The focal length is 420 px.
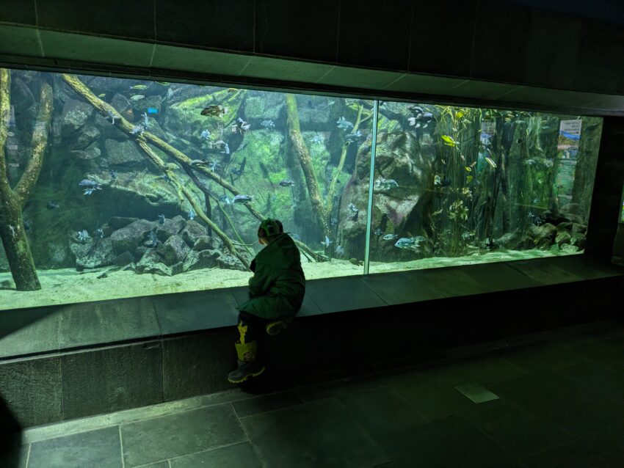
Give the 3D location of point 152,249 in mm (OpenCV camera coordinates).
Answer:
(-1684, 159, 4441)

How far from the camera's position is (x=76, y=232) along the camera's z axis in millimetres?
4043

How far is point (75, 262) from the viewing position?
4070 millimetres

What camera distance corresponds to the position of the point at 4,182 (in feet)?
12.1

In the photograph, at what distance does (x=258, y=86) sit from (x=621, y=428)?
4.40m

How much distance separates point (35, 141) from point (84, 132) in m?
0.42

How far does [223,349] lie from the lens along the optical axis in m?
3.75

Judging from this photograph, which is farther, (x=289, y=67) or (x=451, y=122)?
(x=451, y=122)

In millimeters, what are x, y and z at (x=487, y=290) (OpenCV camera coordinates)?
(2095, 678, 5020)

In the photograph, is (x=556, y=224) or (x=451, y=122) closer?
(x=451, y=122)

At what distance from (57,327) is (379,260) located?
11.7 feet

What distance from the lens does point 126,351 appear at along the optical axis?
3.41m

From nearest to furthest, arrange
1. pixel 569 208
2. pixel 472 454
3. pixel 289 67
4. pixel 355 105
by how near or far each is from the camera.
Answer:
pixel 472 454
pixel 289 67
pixel 355 105
pixel 569 208

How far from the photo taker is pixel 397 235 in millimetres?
5539

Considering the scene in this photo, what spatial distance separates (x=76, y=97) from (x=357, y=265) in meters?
3.50

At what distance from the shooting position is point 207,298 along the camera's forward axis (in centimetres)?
422

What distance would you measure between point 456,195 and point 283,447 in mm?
4098

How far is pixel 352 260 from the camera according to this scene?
17.4 ft

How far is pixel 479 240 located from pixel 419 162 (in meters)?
1.57

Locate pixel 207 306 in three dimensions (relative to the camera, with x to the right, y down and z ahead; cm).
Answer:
(-101, 70, 405)

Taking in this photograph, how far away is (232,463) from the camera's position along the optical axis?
2.99 metres

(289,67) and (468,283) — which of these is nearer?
(289,67)

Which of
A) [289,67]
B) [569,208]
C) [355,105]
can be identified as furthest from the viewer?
[569,208]
